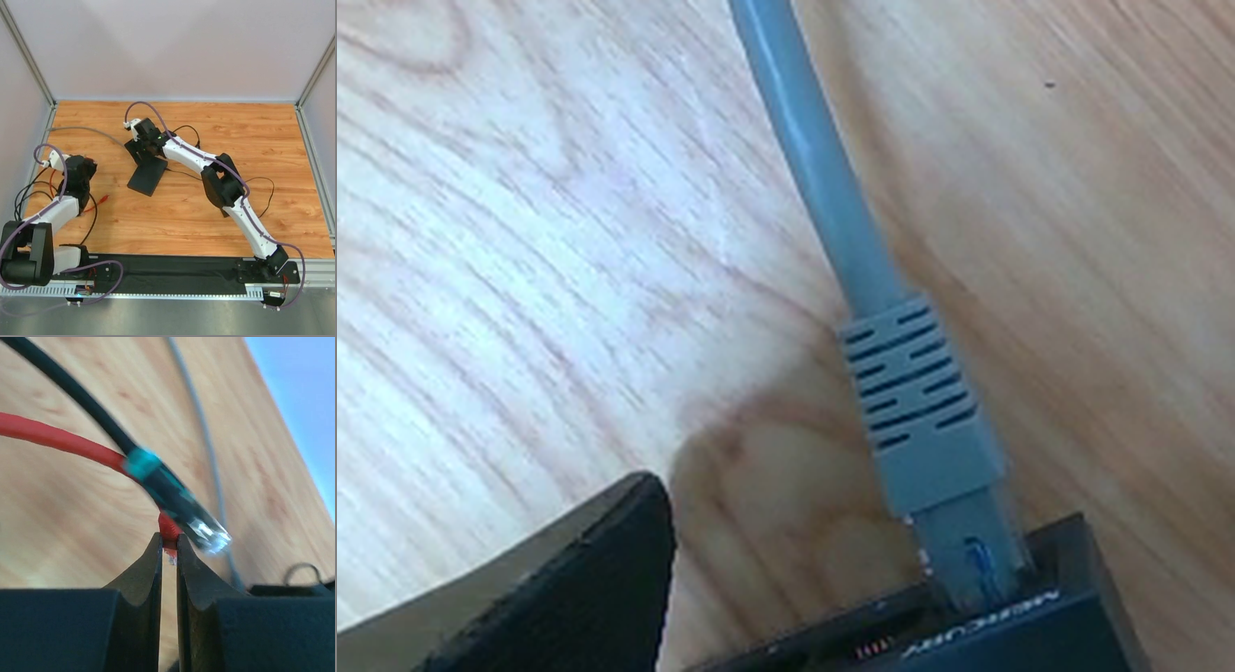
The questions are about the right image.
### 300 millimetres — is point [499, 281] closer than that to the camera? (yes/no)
yes

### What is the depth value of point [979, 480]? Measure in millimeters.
133 millimetres

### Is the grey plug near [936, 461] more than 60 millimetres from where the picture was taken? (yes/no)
yes

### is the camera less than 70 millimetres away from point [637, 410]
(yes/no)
no

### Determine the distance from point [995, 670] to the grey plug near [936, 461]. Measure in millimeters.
23 millimetres

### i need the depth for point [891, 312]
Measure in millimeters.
137 millimetres

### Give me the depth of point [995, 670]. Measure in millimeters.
128 millimetres

